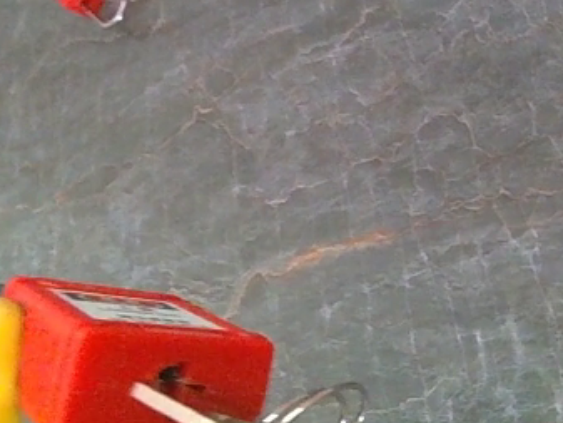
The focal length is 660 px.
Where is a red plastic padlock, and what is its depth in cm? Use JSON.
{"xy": [96, 338], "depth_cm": 10.3}
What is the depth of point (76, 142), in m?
0.388
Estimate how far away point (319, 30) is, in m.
0.291
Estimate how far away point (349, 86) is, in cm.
27.7
